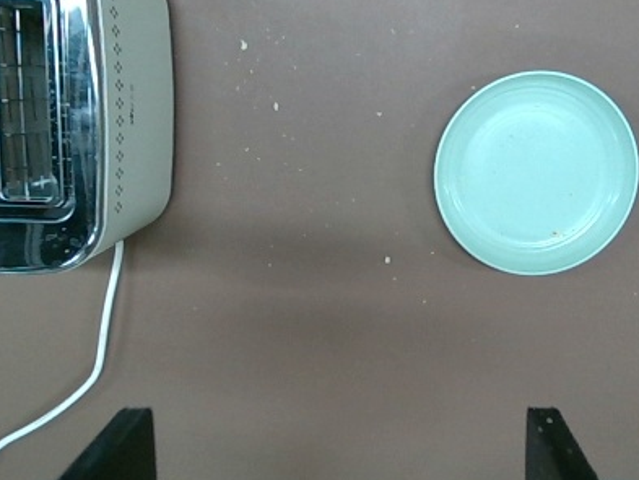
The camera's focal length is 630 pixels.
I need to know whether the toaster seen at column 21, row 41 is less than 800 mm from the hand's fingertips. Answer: Yep.
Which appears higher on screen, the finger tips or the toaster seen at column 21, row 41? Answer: The toaster seen at column 21, row 41.
